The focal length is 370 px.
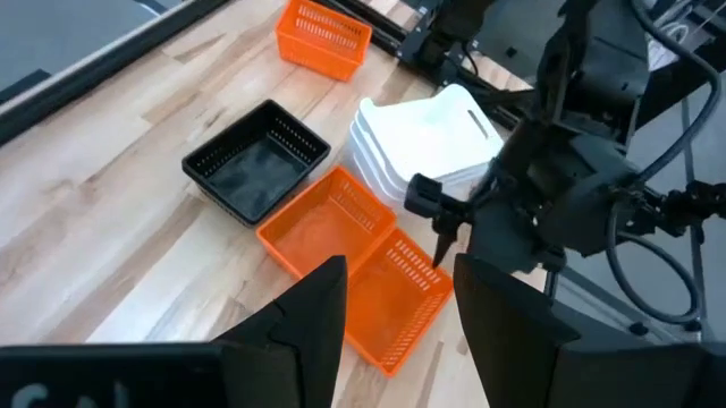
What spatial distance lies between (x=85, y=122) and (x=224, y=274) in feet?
0.897

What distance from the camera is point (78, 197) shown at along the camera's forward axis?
0.430 metres

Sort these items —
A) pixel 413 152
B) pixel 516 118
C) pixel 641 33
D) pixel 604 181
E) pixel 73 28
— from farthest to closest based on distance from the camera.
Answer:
1. pixel 73 28
2. pixel 516 118
3. pixel 413 152
4. pixel 641 33
5. pixel 604 181

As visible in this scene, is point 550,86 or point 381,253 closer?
point 550,86

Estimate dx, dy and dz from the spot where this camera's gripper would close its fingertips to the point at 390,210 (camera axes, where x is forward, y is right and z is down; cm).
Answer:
(39.6, 2.3, -1.5)

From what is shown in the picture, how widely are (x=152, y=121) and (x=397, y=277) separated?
0.406 metres

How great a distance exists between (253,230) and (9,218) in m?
0.256

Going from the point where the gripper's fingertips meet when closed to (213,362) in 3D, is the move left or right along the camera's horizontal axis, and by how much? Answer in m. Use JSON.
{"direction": "left", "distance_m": 0.025}

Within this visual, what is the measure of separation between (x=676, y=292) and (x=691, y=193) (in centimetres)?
173.1

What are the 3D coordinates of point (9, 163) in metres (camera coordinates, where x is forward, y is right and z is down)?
(0.422, -0.414, -0.051)

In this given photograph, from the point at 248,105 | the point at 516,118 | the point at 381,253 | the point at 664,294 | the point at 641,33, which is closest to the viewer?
the point at 641,33

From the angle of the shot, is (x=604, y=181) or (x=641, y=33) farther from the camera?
(x=641, y=33)

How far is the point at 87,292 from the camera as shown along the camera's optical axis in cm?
39.0

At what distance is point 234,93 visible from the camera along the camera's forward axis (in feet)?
1.891

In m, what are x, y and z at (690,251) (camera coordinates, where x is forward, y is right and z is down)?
(2.257, 2.009, 0.270)

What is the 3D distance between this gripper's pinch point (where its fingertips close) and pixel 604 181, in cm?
22.1

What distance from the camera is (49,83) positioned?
0.471 metres

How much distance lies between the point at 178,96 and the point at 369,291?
0.398 metres

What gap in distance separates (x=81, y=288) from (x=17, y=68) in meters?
1.502

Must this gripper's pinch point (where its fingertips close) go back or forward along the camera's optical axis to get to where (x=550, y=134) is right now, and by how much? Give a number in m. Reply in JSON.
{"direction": "forward", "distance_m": 0.198}

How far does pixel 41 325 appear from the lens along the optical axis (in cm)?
36.4

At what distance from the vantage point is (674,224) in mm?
797

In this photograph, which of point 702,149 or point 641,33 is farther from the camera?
point 702,149

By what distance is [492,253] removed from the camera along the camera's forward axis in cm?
33.1

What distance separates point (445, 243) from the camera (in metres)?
0.417

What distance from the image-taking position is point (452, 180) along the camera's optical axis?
505 millimetres

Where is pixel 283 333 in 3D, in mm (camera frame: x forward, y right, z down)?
(62, -14, 21)
